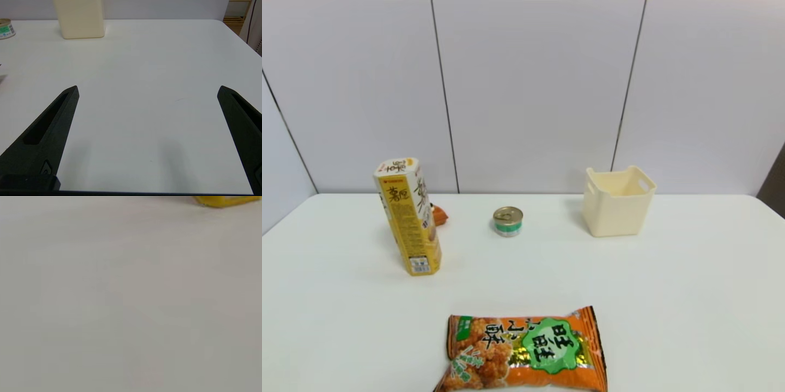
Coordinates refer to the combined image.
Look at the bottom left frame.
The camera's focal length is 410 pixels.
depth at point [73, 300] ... 0.30 m.
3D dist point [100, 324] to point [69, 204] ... 0.20 m.
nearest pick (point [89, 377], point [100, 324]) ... Point [89, 377].
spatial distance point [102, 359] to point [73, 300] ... 0.07 m.
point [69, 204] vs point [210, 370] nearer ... Point [210, 370].
